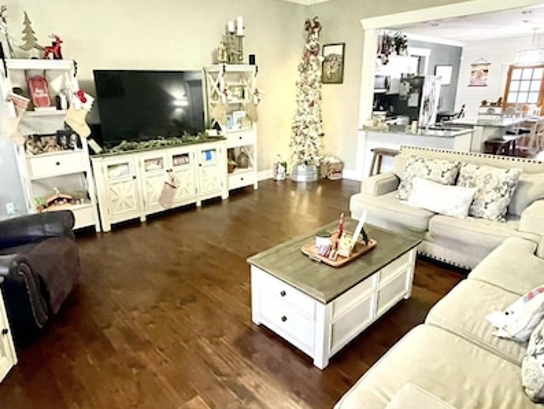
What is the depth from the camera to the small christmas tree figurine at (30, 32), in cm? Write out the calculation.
Edge pixels: (22, 11), (40, 50)
Physical size across the view ≈ 38.8 cm
Size in the image = √((40 − 22)² + (50 − 11)²) = 43 px
Focal length ≈ 370 px
Depth = focal length × physical size / size in the image = 370 × 38.8 / 43 = 333.9 cm
